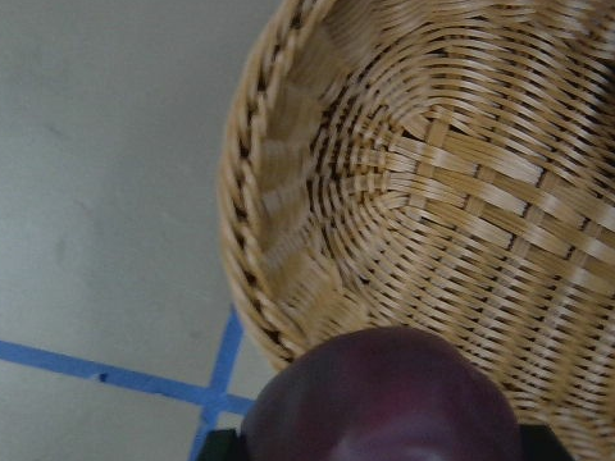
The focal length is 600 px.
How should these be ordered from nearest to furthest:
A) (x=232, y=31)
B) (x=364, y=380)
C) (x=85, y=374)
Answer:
(x=364, y=380) → (x=232, y=31) → (x=85, y=374)

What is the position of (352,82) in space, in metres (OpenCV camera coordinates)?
(0.022, -0.071, 0.288)

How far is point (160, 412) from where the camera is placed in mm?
315

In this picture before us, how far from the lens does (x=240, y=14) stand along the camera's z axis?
28.7cm

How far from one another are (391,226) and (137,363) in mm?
148

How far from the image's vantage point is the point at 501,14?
0.283 meters

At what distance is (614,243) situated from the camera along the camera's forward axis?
11.84 inches

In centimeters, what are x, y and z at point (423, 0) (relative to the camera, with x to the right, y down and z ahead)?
(5.2, -10.3, 26.7)

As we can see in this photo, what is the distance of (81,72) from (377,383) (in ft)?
0.759

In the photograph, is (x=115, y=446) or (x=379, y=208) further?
(x=115, y=446)

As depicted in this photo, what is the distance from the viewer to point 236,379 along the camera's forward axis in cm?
31.4

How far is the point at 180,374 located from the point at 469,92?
20.5 centimetres

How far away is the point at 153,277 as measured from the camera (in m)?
0.304

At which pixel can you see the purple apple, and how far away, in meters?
(379,437), 0.112 meters

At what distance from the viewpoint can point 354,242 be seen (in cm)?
29.8

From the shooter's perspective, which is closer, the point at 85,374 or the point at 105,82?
the point at 105,82

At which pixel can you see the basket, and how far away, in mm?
[458,187], 295 mm

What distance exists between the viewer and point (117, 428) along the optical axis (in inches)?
12.38
